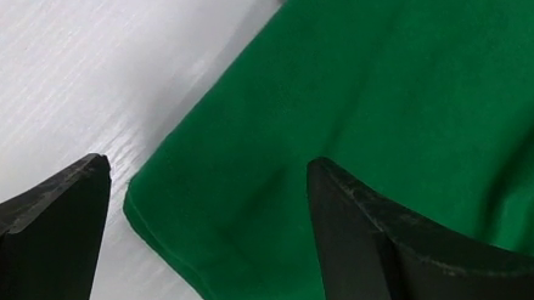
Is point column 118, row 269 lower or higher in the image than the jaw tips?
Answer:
Lower
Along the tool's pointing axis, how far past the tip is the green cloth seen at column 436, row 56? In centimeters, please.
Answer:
About 4.1 cm
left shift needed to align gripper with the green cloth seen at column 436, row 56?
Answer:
No
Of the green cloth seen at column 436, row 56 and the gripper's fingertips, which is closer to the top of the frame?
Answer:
The green cloth seen at column 436, row 56
